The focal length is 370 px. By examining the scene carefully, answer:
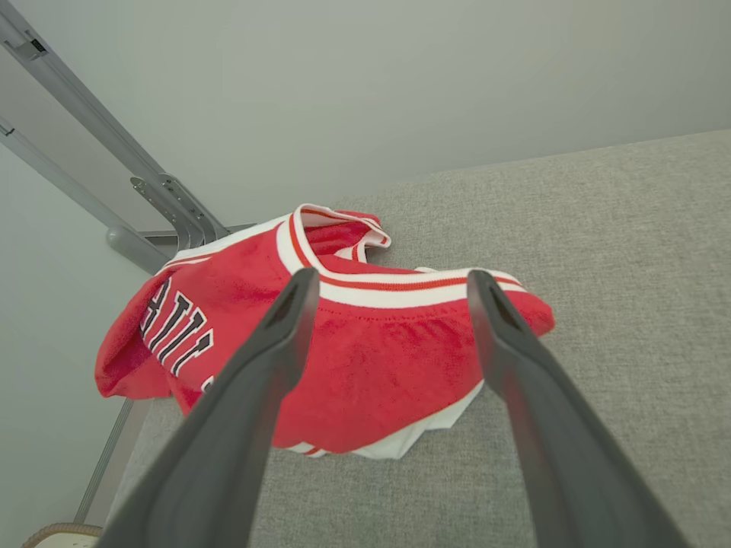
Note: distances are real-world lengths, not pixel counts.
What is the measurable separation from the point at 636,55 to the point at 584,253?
0.387 meters

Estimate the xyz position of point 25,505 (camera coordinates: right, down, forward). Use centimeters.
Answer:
(-43.2, 29.6, 46.5)

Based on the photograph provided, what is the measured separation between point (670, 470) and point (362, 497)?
124mm

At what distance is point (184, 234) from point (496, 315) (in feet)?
2.788

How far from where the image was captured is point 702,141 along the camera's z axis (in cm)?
22.2

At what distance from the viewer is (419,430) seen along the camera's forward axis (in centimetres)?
17.1

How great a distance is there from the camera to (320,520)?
16.9 cm

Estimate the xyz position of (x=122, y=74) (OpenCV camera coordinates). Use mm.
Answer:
(-353, -289, 528)

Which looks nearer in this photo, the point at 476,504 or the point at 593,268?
the point at 476,504

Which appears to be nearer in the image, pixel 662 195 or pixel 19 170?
pixel 662 195

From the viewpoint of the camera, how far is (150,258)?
661 millimetres

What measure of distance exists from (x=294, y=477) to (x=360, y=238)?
0.134 metres

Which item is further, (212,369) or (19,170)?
(19,170)

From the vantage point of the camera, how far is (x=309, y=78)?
499 mm

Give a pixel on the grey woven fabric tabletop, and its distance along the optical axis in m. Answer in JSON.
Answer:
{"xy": [690, 267], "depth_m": 0.172}

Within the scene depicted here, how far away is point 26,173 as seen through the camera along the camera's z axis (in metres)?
0.490

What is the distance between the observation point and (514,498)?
0.147 metres

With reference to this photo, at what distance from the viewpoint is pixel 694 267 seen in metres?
0.171
